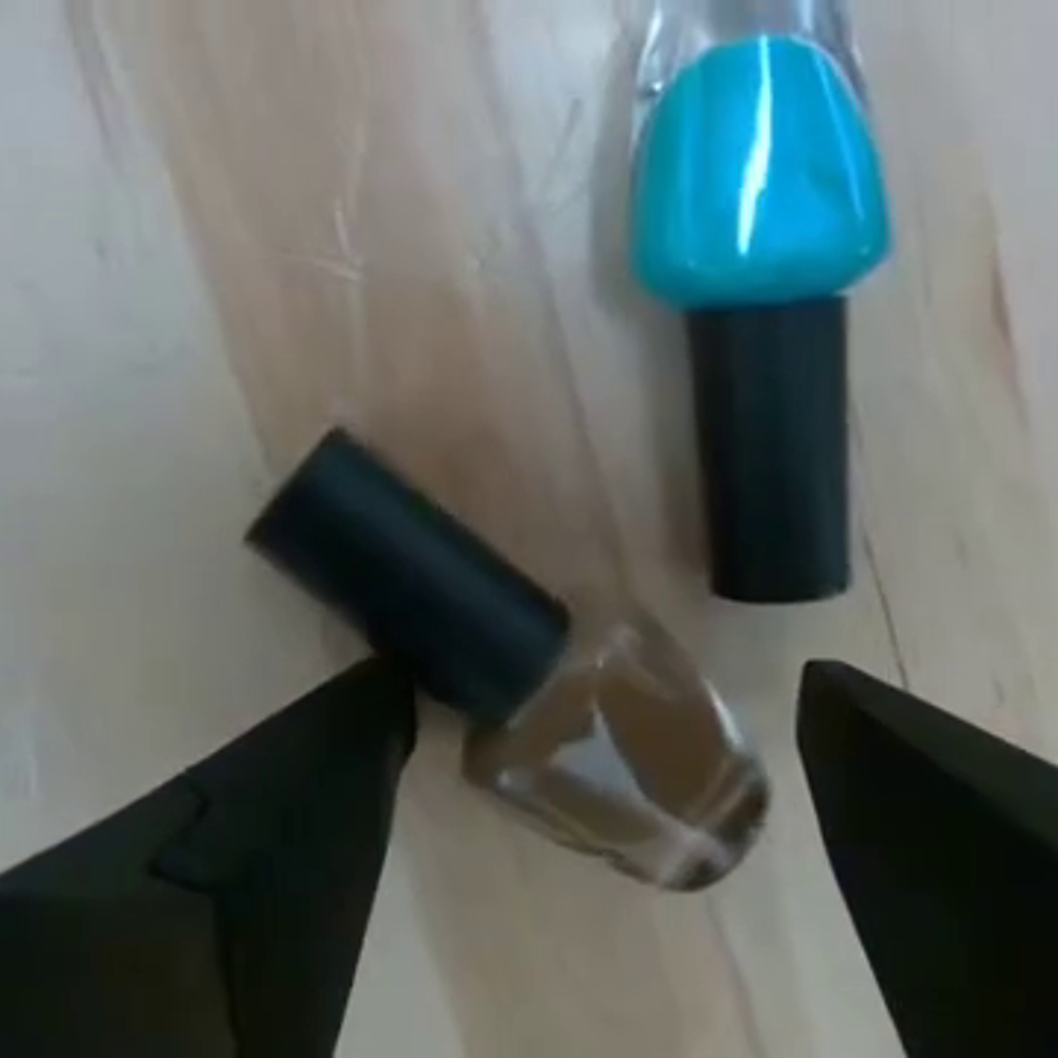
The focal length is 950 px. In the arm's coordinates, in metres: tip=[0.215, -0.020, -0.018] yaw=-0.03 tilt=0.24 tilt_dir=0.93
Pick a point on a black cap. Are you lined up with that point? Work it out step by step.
Black cap: at (771, 456)
Going straight down, the gripper lands at: (602, 695)
Error right in the picture: about 0.013 m
Error up in the picture: about 0.028 m
Picture right, in the arm's axes = (cos(yaw), sin(yaw)) = (cos(-0.03), sin(-0.03)) = (1.000, -0.030)
Picture up, in the arm's axes = (-sin(yaw), cos(yaw)) = (0.030, 1.000)
Move = error right * picture right + error up * picture up = 0.013 * (1.000, -0.030) + 0.028 * (0.030, 1.000) = (0.014, 0.028) m
Goal = tip + move = (0.215, -0.020) + (0.014, 0.028) = (0.229, 0.008) m
Length of the move = sqrt(0.014^2 + 0.028^2) = 0.031 m
Lined up (within 0.02 m)? 0.031 >= 0.02, so no
